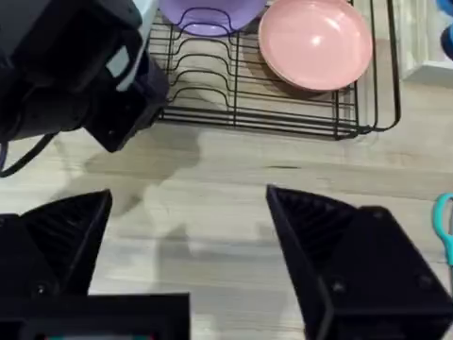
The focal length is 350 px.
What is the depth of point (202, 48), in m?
0.56
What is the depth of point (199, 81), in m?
0.55
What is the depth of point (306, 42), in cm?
54.9
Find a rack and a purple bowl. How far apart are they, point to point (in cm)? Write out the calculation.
Rack: at (257, 94), depth ≈ 54.8 cm
Purple bowl: at (208, 14), depth ≈ 54.6 cm
Offset in the image plane ≈ 14.9 cm
Depth offset = 54.8 − 54.6 = 0.2 cm
Straight-line distance = √(offset in the image plane² + depth offset²) = √(14.9² + 0.2²) = 14.9 cm
